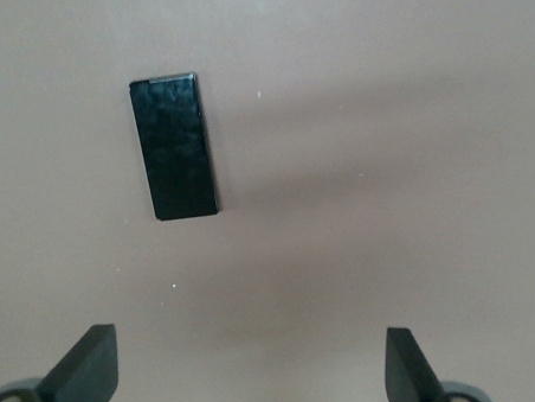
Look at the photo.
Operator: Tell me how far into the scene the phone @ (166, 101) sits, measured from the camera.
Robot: Depth: 19.1in.
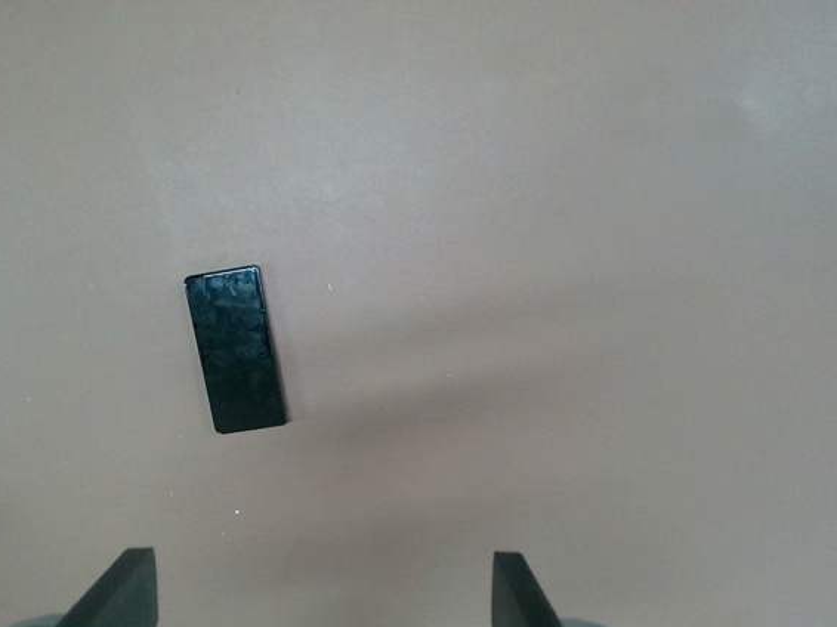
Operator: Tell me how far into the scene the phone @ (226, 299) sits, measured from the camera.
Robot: Depth: 21.4in.
